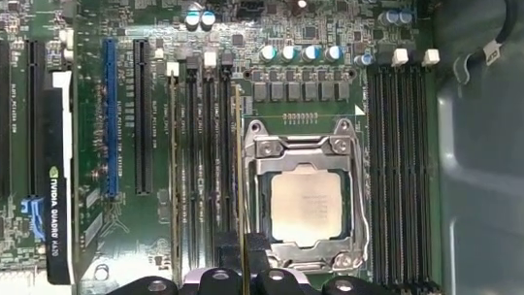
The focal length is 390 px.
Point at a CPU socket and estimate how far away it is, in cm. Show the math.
Pixel: (303, 188)
Endpoints: (305, 136), (308, 271)
Size in the image = √((308 - 305)² + (271 - 136)²) = 135 px
Physical size ≈ 8.1 cm
Depth = focal length × physical size / size in the image = 390 × 8.1 / 135 = 23.4 cm
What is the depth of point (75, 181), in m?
0.155
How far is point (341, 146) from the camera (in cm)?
23.4
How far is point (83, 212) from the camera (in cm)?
16.2
